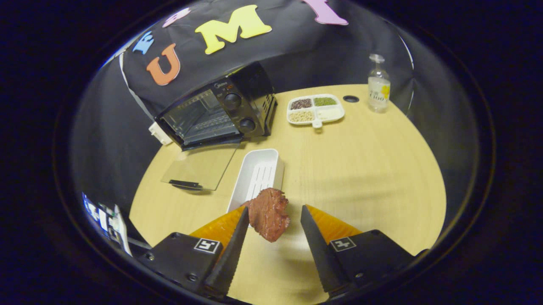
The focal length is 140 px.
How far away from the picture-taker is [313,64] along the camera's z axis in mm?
477

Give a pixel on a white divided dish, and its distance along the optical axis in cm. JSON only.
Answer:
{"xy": [314, 109], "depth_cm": 35.5}

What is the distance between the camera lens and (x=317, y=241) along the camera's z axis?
0.079 meters

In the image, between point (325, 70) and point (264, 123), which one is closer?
point (264, 123)

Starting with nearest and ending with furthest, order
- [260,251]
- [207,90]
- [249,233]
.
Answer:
[260,251]
[249,233]
[207,90]

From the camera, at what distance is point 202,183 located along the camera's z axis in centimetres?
31.0

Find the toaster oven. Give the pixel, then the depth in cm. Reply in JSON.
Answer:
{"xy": [218, 112], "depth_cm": 50.2}

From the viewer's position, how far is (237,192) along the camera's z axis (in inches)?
8.68

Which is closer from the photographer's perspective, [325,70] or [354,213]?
[354,213]

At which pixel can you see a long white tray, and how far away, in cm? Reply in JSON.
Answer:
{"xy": [258, 176], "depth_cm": 26.7}

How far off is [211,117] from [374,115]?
568 millimetres

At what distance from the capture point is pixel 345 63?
17.14 inches

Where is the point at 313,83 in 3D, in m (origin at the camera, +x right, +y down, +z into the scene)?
(0.185, -0.402, 0.562)

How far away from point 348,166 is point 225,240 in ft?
0.761

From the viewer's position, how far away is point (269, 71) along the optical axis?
533 mm

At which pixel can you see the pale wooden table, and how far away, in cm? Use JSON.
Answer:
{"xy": [360, 169], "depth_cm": 21.1}

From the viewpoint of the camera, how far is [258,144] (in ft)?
1.170

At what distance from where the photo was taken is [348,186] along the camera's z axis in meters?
0.198

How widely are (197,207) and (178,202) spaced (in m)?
0.090

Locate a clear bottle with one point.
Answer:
[379,84]

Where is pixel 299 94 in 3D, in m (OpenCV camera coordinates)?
(0.099, -0.282, 0.502)

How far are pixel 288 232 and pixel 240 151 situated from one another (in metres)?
0.263
